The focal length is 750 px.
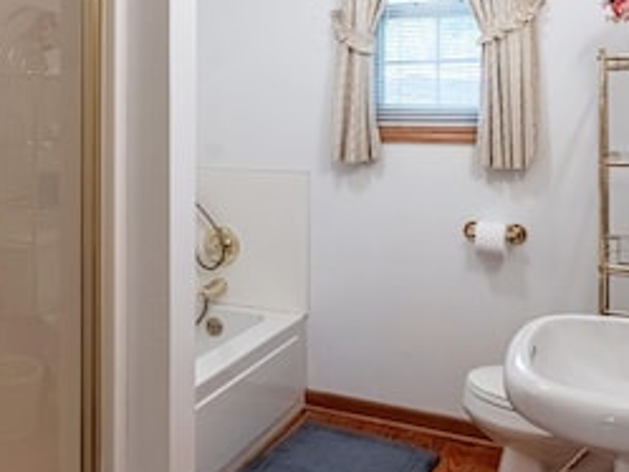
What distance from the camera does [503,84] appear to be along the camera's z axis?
292cm

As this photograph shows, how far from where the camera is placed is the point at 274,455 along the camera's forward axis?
2.93 metres

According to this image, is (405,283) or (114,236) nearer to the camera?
(114,236)

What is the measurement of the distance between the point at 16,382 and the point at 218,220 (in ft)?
6.02

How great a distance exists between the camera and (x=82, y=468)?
5.90 feet

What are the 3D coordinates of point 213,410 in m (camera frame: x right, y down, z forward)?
(-0.35, 0.56, 2.57)

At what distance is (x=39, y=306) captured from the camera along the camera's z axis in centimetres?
167

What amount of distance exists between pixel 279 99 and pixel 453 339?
3.89 feet

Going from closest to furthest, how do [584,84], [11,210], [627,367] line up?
[11,210] < [627,367] < [584,84]

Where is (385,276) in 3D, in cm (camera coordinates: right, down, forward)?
(26, 15, 323)

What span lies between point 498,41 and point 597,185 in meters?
0.62

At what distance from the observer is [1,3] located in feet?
4.82

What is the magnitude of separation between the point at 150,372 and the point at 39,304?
1.01 ft

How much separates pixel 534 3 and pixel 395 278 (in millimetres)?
1182

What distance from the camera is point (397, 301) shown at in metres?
3.23

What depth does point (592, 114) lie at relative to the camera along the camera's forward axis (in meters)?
2.90

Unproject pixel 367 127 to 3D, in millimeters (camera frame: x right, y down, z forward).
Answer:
(201, -448, 3112)

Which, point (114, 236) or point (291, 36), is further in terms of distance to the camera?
point (291, 36)

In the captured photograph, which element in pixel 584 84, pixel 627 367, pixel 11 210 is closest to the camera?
pixel 11 210

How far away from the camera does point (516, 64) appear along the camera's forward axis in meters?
2.89

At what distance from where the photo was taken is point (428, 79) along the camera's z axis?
308 centimetres

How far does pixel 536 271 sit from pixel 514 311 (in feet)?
0.57

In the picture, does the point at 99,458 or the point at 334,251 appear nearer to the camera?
the point at 99,458
